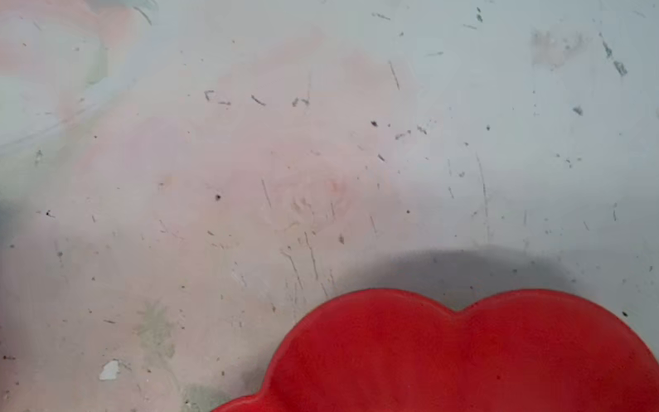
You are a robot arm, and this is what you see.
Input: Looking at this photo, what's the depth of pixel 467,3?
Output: 0.359 metres.
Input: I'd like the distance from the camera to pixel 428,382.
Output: 0.245 metres.
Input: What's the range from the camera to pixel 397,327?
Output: 0.239 metres.
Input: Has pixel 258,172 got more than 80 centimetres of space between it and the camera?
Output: Nope.
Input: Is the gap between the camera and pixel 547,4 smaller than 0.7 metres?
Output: Yep.
